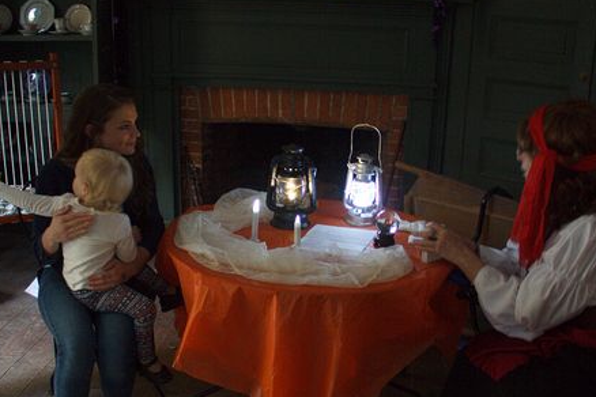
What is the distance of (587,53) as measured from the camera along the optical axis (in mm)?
3452

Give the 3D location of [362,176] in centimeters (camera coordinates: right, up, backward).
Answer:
(20, 7, -233)

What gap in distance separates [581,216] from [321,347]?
71 centimetres

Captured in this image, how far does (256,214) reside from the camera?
2.16 metres

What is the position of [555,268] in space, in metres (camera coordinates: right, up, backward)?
(0.61, -0.17, -1.76)

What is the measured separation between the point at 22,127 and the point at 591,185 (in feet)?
11.0

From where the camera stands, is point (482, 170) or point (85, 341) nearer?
point (85, 341)

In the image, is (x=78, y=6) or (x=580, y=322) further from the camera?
(x=78, y=6)

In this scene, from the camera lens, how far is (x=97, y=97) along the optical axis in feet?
7.02

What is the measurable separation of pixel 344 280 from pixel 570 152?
63 centimetres

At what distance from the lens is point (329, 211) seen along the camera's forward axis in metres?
2.50

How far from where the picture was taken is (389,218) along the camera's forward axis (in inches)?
91.0

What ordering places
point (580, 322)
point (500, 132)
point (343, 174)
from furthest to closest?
point (343, 174) → point (500, 132) → point (580, 322)

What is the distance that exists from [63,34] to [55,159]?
7.11ft

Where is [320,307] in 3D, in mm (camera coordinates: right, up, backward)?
(54, -264, -1776)

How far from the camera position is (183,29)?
3921mm

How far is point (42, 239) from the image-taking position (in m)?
2.02

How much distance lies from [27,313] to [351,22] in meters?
2.09

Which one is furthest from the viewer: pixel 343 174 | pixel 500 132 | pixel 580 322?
pixel 343 174

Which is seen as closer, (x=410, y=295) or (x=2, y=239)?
(x=410, y=295)

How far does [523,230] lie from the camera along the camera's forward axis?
1862 mm

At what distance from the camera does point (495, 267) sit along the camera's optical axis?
2.04 m

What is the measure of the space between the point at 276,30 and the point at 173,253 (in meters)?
2.09
